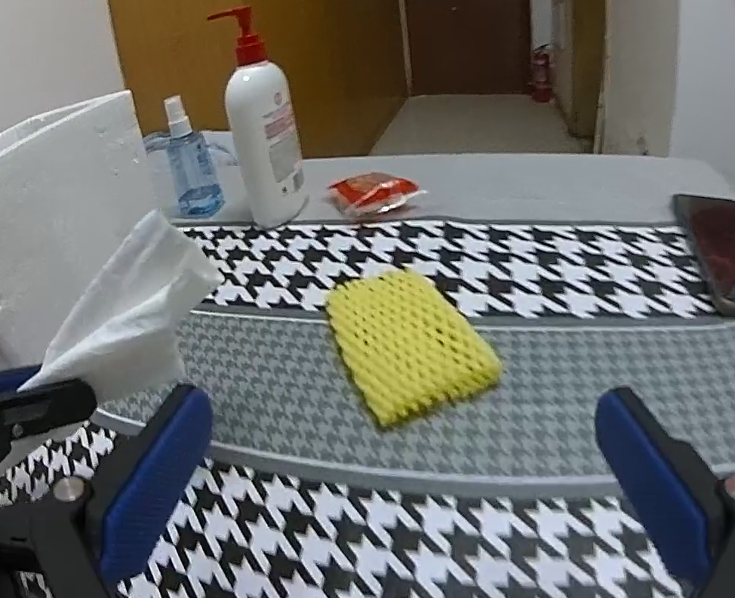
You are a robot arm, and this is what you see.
Between the pump bottle at (266, 143) and pixel (489, 14), what's the distance?
356.4 centimetres
Let me know the depth of pixel (269, 164).
38.0 centimetres
please estimate depth for pixel (71, 352)
15.3 centimetres
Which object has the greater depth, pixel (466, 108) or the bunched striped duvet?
The camera can't see the bunched striped duvet from here.
Find a red packet and give the pixel.
(376, 192)
